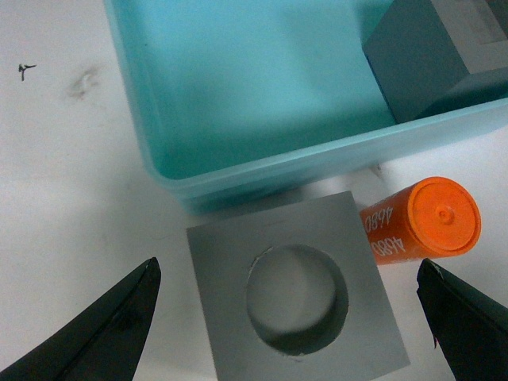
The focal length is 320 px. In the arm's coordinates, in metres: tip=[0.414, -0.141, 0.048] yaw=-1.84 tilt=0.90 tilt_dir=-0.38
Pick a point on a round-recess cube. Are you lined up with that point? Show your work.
Round-recess cube: at (294, 298)
Going straight down, the gripper lands at: (255, 278)
Offset right in the image ≈ 0.020 m
Offset up in the image ≈ -0.008 m
Image right, in the arm's axes = (cos(yaw), sin(yaw)) = (cos(-1.84), sin(-1.84)) = (-0.266, -0.964)
Image up, in the arm's axes = (-sin(yaw), cos(yaw)) = (0.964, -0.266)
Move = offset right × image right + offset up × image up = 0.020 × (-0.266, -0.964) + (-0.008) × (0.964, -0.266) = (-0.013, -0.017) m
New position = tip + move = (0.414, -0.141) + (-0.013, -0.017) = (0.401, -0.158) m
Distance to move = √((-0.013)² + (-0.017)²) = 0.021 m
Lined up (within 0.02 m)? 0.021 ≥ 0.02, so no
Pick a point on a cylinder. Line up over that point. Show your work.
Cylinder: at (425, 221)
Going straight down, the gripper lands at: (255, 278)
Offset right in the image ≈ 0.092 m
Offset up in the image ≈ 0.032 m
Image right, in the arm's axes = (cos(yaw), sin(yaw)) = (cos(-1.84), sin(-1.84)) = (-0.266, -0.964)
Image up, in the arm's axes = (-sin(yaw), cos(yaw)) = (0.964, -0.266)
Move = offset right × image right + offset up × image up = 0.092 × (-0.266, -0.964) + 0.032 × (0.964, -0.266) = (0.006, -0.097) m
New position = tip + move = (0.414, -0.141) + (0.006, -0.097) = (0.420, -0.238) m
Distance to move = √(0.006² + (-0.097)²) = 0.097 m
Already lined up (within 0.02 m)? 0.097 ≥ 0.02, so no
